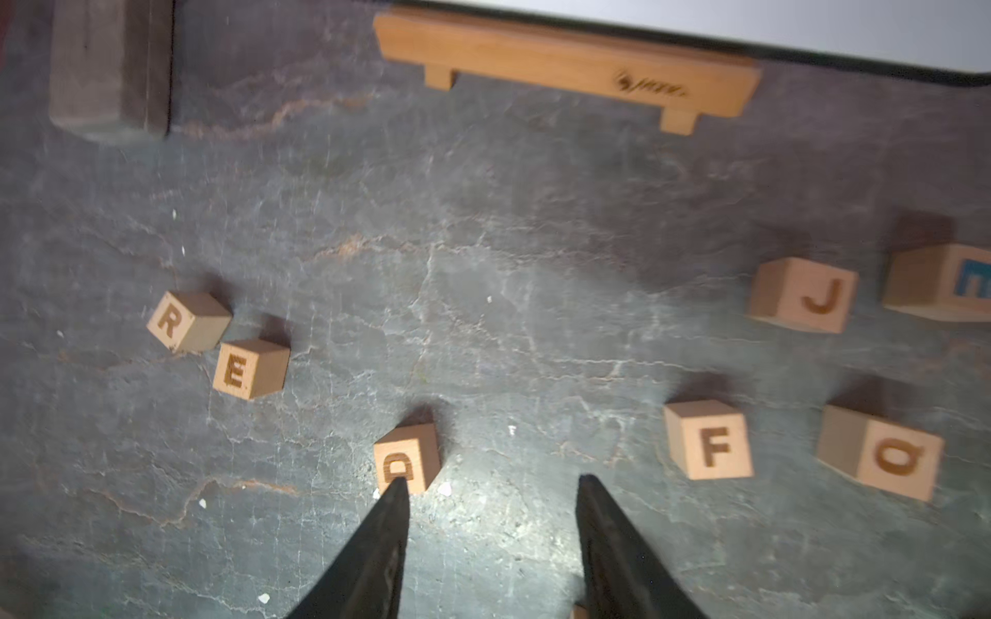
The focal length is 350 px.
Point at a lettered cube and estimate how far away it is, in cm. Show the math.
Position in the image: (879, 452)
Endpoints: (868, 485), (887, 420)
Size in the image = √((887 - 868)² + (485 - 420)²) = 68 px
True size ≈ 3.0 cm
Depth = focal length × true size / size in the image = 350 × 3.0 / 68 = 15.4 cm
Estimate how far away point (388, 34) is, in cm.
18.8
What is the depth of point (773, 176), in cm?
20.2
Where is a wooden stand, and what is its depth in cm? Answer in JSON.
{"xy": [693, 82], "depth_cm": 16.0}
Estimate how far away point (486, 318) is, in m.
0.230
